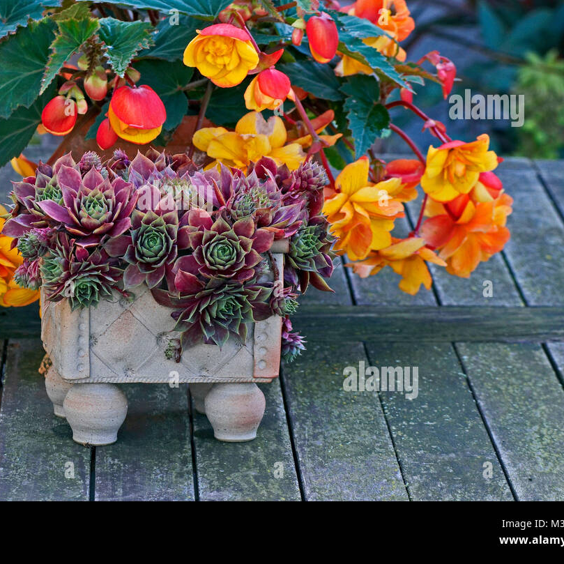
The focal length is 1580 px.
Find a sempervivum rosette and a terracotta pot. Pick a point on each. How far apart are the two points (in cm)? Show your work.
Sempervivum rosette: pixel (211, 309), depth ≈ 117.9 cm
Terracotta pot: pixel (147, 362), depth ≈ 121.3 cm
Gap in the image plane ≈ 6.4 cm
Depth gap = 121.3 - 117.9 = 3.4 cm
Total distance = √(gap in the image plane² + depth gap²) = √(6.4² + 3.4²) = 7.2 cm
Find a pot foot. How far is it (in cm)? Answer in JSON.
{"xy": [95, 413], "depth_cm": 122.9}
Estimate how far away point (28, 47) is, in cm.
128.4
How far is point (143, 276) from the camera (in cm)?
116.9
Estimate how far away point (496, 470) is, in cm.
124.5
